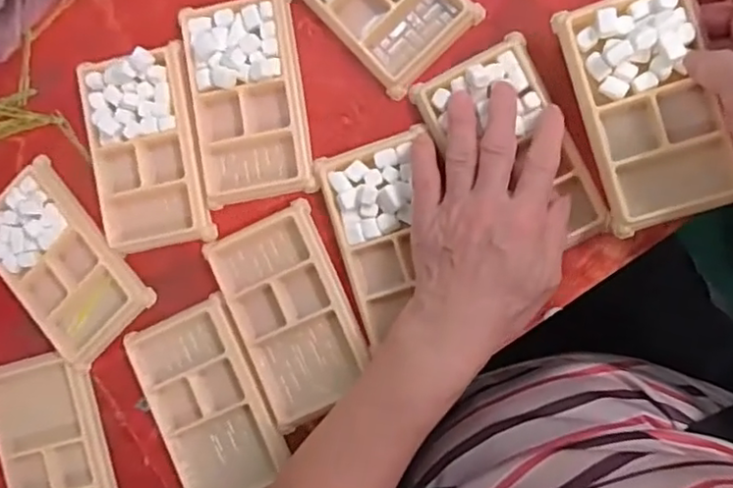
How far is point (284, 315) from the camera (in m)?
0.42
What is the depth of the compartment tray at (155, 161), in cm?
44.0
